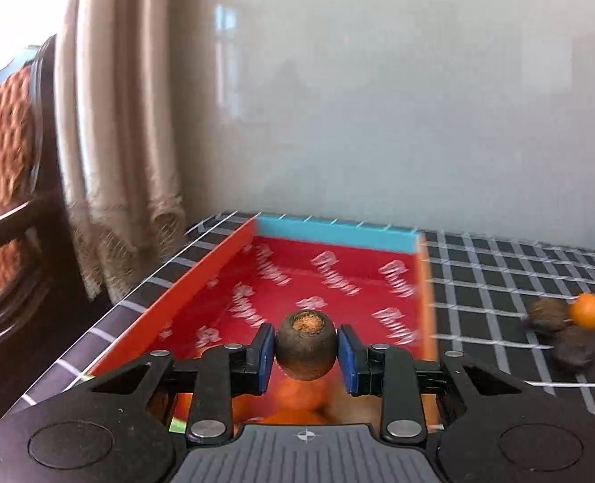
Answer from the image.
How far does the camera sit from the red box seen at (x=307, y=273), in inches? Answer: ~13.7 in
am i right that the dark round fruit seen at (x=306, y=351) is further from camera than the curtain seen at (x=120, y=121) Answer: no
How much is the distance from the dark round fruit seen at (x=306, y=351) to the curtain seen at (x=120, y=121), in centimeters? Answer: ~50.0 cm
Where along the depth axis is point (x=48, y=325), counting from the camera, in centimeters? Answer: ~51.6 cm
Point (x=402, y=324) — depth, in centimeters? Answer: ~27.1 cm
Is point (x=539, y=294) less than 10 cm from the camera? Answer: no
